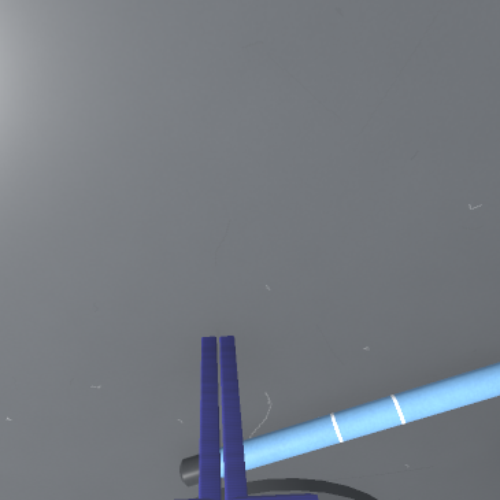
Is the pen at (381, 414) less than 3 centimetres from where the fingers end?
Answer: nope
